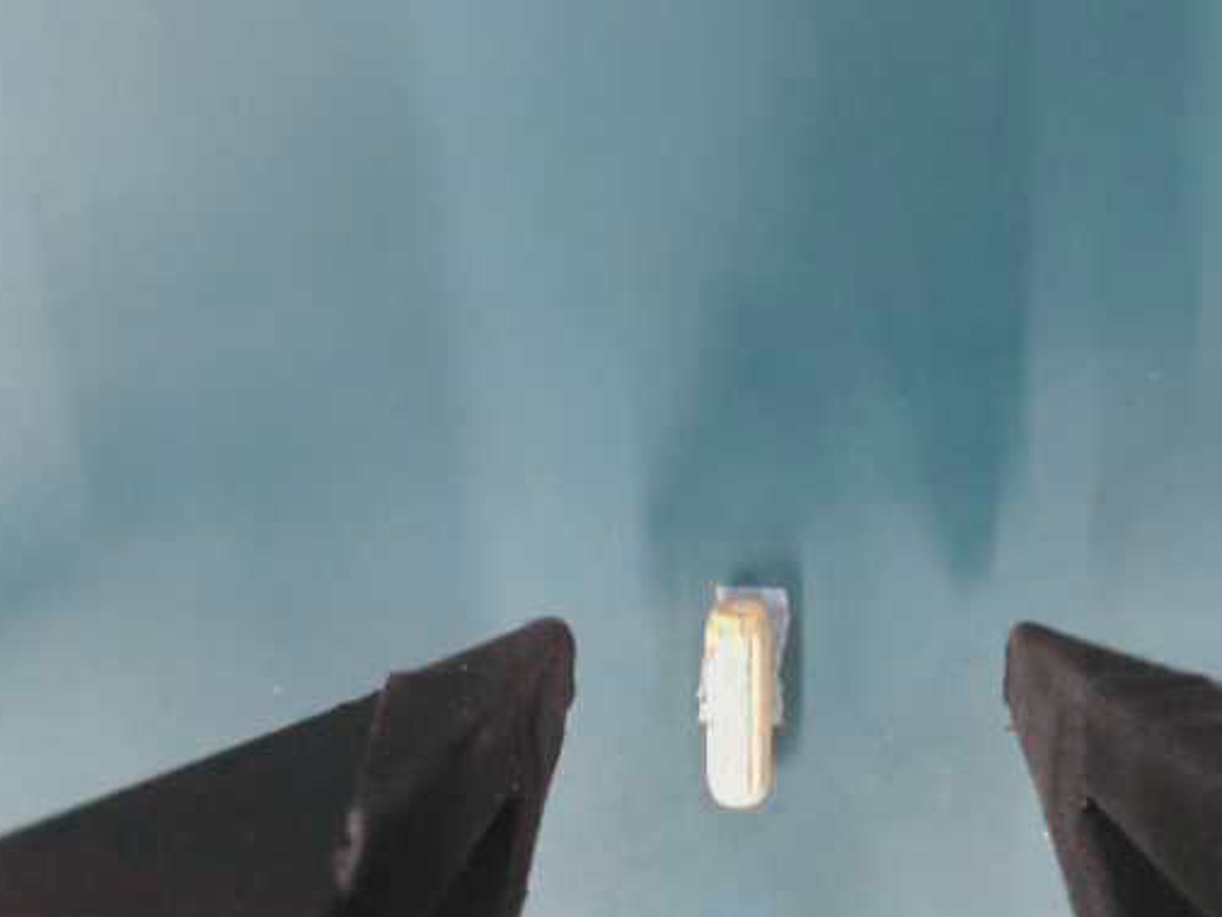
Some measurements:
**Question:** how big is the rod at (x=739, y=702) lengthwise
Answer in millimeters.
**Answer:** close to 23mm

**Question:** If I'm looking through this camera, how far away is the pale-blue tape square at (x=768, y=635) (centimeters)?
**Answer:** Looks like 16cm.

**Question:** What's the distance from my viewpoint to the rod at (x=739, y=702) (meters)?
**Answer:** The camera is 0.16m from the rod at (x=739, y=702).

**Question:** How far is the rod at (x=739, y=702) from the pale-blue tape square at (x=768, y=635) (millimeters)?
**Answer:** My estimate is 8mm.

